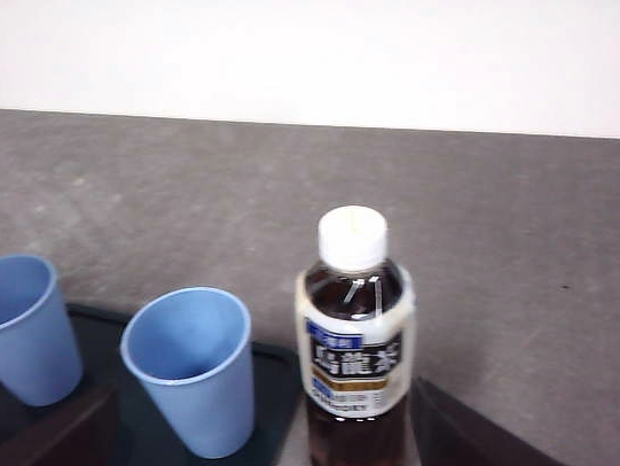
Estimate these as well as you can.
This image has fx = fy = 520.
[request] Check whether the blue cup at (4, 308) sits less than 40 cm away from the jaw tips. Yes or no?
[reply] Yes
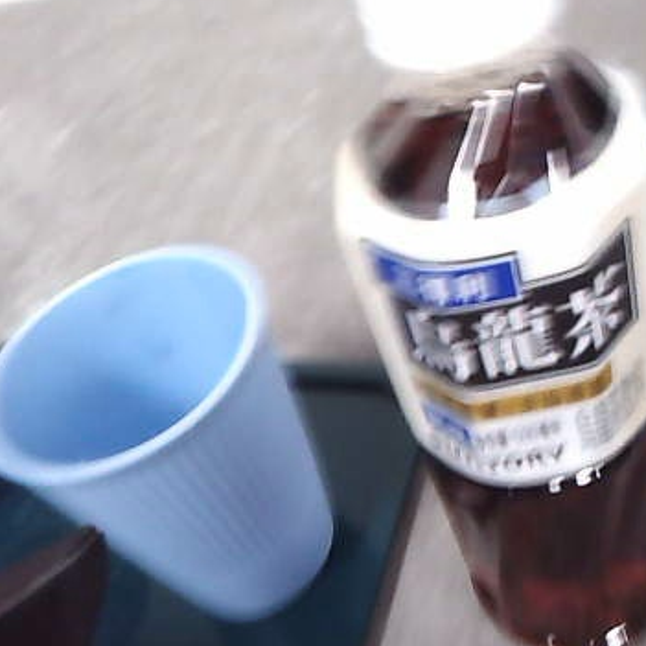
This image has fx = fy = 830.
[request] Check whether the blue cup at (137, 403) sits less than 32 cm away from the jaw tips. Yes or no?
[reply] Yes
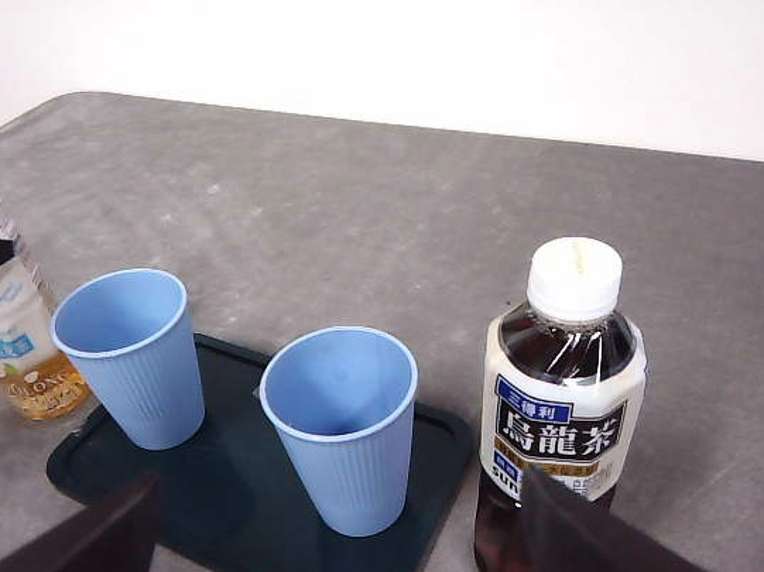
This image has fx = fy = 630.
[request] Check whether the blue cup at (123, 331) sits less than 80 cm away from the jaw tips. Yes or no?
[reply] Yes
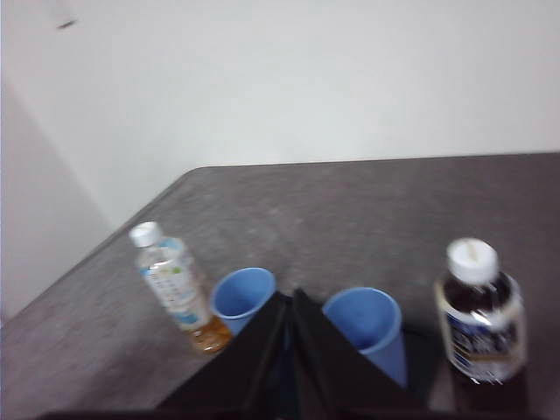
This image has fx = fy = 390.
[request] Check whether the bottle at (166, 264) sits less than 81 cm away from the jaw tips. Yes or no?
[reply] Yes
